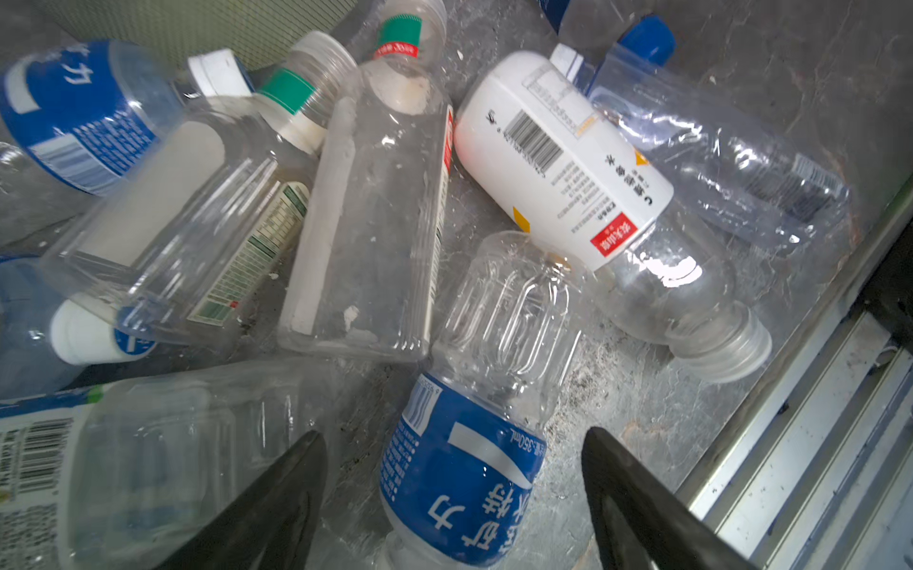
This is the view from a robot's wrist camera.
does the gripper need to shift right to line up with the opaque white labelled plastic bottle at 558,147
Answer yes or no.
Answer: yes
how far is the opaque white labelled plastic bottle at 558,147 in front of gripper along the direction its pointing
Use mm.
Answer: about 94 mm
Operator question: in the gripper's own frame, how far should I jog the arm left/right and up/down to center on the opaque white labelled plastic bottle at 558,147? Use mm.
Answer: 49 mm right, then 68 mm up
